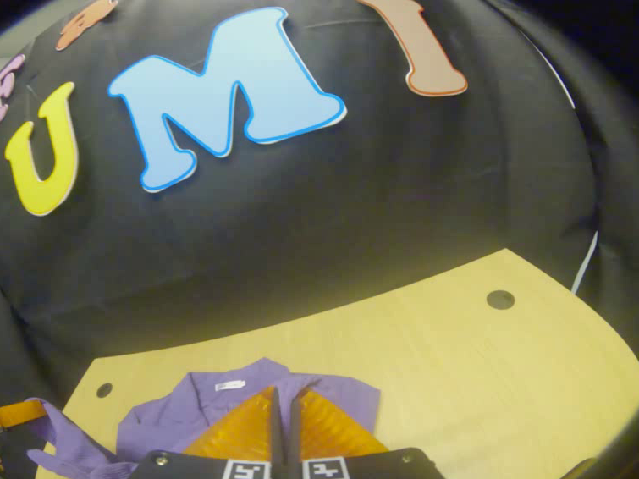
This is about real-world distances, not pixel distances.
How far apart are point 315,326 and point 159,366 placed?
34.5 cm

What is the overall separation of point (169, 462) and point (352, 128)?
0.43 meters

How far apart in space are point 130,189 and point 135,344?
1.357ft

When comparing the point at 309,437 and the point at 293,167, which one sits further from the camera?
the point at 293,167

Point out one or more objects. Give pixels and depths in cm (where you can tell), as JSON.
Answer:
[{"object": "wooden table", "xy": [501, 382]}, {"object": "purple collared garment", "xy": [213, 407], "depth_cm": 30.5}]

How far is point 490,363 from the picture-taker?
0.27 meters

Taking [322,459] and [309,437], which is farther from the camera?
[309,437]

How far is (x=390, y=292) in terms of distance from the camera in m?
0.50

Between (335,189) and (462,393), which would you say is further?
(335,189)

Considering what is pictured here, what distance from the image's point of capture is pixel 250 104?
1.105 ft

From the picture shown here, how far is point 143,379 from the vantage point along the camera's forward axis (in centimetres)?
39.4

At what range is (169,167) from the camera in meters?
0.37

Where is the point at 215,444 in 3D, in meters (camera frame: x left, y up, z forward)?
(0.037, -0.087, 0.069)

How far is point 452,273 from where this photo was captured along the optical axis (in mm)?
494

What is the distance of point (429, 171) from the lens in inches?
16.48

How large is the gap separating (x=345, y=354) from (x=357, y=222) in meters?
0.23

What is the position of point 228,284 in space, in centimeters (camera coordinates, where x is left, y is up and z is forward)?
(15.9, -8.8, 44.9)

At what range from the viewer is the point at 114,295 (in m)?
0.44
